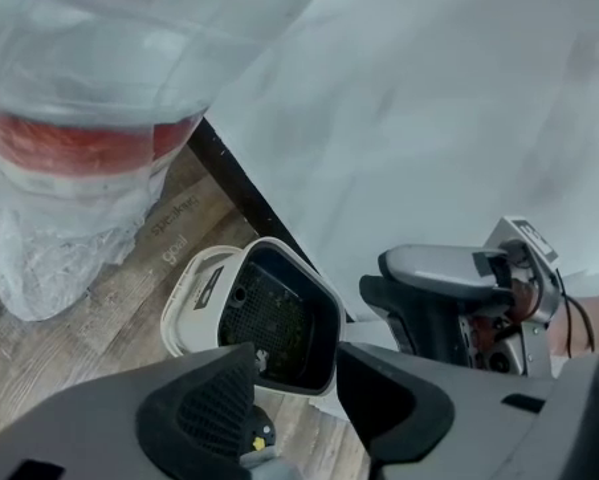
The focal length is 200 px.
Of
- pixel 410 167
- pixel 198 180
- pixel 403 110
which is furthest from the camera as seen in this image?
pixel 198 180

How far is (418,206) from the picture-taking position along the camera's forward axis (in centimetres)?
33.7

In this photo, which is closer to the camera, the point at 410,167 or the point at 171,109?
the point at 171,109

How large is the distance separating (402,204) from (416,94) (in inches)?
7.27

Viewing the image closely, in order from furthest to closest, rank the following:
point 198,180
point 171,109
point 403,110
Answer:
point 198,180 > point 403,110 > point 171,109

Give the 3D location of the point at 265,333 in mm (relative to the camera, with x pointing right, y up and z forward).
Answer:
(-51, -142, 282)

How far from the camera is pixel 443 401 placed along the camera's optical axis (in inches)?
1.50

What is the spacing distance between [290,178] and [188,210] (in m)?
0.215

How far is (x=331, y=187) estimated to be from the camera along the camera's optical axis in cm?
37.5

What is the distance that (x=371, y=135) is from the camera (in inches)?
11.77

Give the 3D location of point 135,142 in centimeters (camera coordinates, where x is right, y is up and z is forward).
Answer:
(-11.5, 7.1, 11.0)

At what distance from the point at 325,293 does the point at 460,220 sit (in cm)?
28.7

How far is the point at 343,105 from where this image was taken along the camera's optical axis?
0.284 meters

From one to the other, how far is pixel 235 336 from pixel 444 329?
240 mm

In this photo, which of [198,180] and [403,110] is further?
[198,180]

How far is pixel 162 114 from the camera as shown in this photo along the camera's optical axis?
10.5cm

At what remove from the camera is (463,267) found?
0.364 ft

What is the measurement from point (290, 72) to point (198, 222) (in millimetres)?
322

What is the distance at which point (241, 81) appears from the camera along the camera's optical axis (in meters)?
0.297

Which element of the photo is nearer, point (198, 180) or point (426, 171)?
point (426, 171)

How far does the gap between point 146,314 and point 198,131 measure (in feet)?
1.212

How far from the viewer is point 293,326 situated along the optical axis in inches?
12.84

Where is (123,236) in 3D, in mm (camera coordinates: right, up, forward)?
(-257, 8, 235)
